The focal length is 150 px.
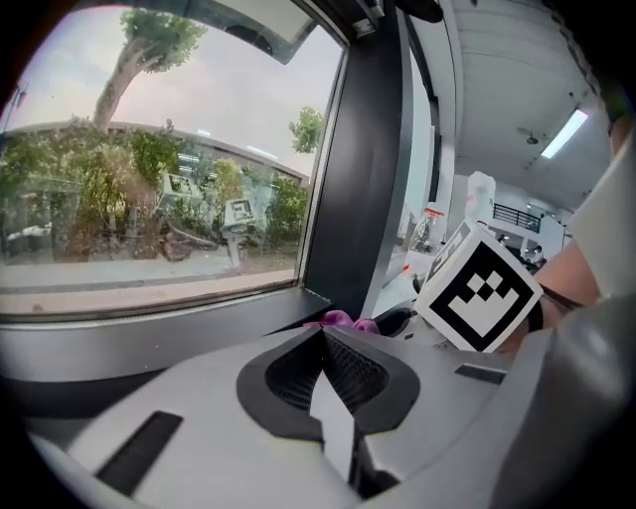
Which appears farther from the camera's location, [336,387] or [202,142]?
[202,142]

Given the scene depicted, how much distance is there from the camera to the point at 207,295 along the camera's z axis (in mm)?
156

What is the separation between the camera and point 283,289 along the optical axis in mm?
235

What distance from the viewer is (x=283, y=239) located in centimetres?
22.9

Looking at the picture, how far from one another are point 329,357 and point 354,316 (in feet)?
0.386

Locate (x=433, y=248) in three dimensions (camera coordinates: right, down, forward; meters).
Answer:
(0.336, -0.019, 0.385)

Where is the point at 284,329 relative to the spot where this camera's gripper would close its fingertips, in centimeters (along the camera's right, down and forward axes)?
(-4.8, 3.0, 4.4)

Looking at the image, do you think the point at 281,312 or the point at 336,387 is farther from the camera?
the point at 281,312

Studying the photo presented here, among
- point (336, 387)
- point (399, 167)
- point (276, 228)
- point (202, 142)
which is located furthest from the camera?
point (276, 228)

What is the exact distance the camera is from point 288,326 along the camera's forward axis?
0.158 metres

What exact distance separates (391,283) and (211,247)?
1.753 ft

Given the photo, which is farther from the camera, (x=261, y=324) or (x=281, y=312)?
(x=281, y=312)

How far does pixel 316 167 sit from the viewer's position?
0.740ft

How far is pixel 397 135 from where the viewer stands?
0.151 metres

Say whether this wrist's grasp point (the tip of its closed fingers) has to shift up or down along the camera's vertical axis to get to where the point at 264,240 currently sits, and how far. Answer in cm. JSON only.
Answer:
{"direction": "up", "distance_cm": 7.4}

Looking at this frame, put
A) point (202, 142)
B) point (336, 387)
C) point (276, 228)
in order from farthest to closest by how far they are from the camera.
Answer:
point (276, 228) > point (202, 142) > point (336, 387)

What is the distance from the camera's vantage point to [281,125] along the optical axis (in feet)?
0.560

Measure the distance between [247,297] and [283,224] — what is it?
4.66 inches

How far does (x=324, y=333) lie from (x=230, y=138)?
222 millimetres

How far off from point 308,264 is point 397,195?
0.565 feet

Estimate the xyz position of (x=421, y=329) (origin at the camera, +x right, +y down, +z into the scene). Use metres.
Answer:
(0.077, 0.058, 0.095)

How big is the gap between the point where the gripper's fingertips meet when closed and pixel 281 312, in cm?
9.1

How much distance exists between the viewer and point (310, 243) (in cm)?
24.8

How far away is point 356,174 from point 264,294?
0.215 meters

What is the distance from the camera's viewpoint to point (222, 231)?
162 mm

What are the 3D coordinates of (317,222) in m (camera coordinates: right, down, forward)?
(-0.005, -0.052, 0.237)

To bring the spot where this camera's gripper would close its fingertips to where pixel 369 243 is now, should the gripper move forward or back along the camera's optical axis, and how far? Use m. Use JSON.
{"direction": "forward", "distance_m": 0.075}
